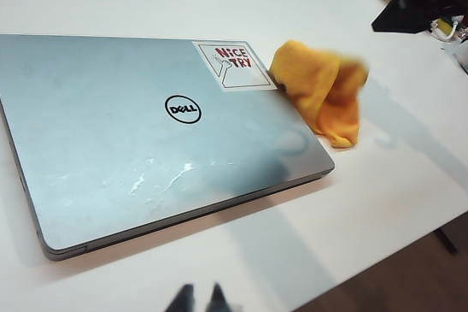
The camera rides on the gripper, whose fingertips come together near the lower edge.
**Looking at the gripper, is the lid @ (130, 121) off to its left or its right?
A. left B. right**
A. left

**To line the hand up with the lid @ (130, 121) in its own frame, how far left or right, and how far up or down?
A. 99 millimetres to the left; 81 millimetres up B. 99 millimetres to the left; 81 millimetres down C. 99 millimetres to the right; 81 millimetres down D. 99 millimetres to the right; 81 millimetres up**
B. 99 millimetres to the left; 81 millimetres down

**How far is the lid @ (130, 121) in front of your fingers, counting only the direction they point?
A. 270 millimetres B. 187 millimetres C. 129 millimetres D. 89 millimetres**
A. 270 millimetres

